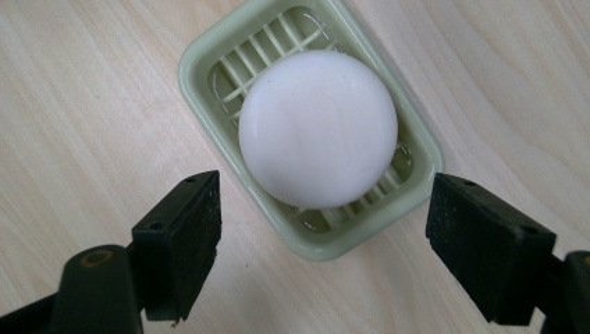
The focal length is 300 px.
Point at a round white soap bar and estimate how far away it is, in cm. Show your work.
Position in the image: (319, 128)
Endpoints: (250, 173), (384, 84)
Span in pixels = √((384 - 250)² + (173 - 84)²) = 161 px
Physical span ≈ 6.4 cm
Depth = focal length · physical span / span in pixels = 300 · 6.4 / 161 = 11.9 cm
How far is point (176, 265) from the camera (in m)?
0.07
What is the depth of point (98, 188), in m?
0.18
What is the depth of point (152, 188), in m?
0.18
